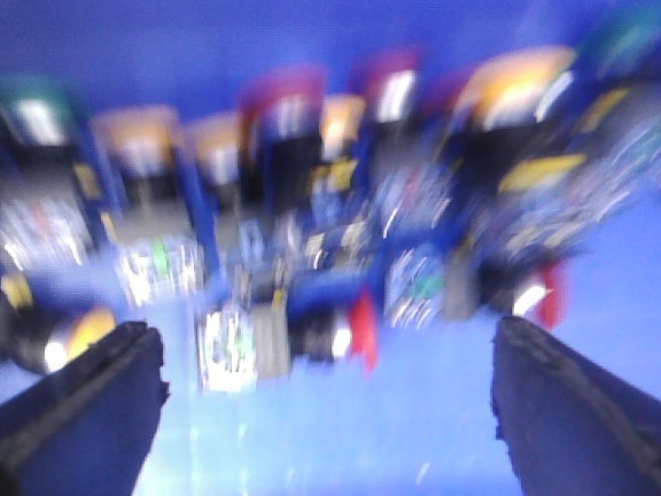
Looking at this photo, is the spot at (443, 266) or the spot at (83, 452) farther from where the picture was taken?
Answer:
the spot at (443, 266)
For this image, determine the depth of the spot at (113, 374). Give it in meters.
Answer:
roughly 0.093 m
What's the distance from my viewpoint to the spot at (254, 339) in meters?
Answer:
roughly 0.254 m
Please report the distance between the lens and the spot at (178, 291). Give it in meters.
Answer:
roughly 0.253 m
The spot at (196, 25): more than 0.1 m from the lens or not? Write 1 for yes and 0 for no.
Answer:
1
